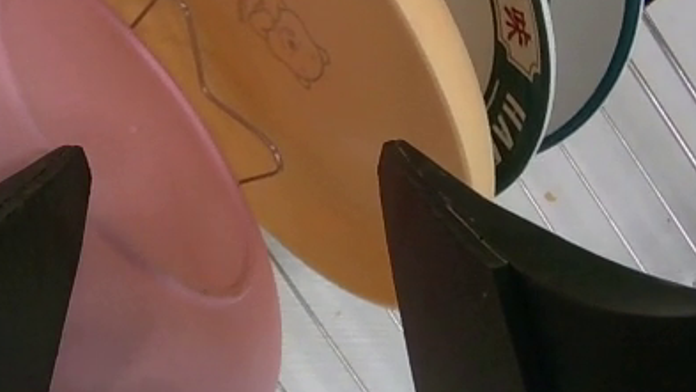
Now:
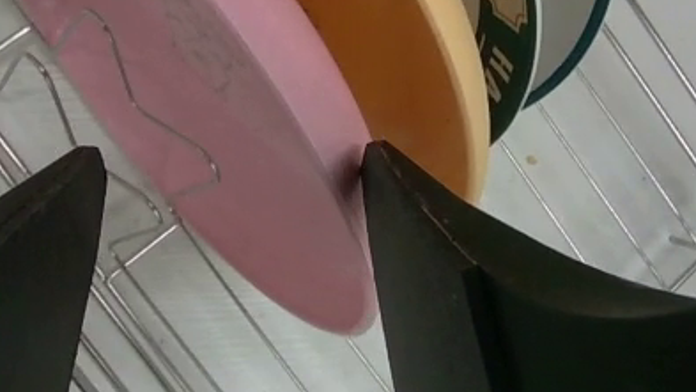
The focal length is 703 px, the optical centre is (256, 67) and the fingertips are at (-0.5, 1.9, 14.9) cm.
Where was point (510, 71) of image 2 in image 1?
[523, 119]
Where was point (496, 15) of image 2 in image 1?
[511, 61]
